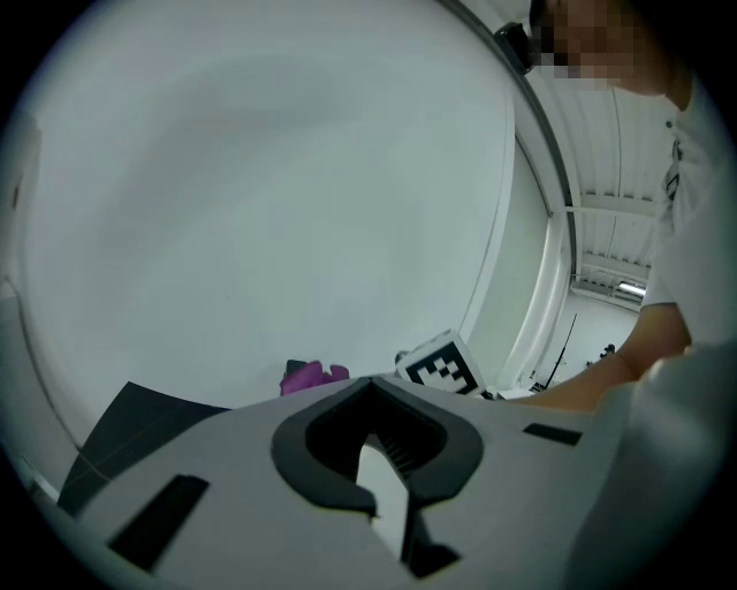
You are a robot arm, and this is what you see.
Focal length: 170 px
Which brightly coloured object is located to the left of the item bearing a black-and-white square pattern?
A purple object

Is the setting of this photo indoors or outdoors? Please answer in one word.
Indoors

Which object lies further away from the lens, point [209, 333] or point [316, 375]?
point [209, 333]

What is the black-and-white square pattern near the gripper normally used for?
Visual tracking or localization

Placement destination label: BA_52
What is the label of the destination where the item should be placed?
BA_52

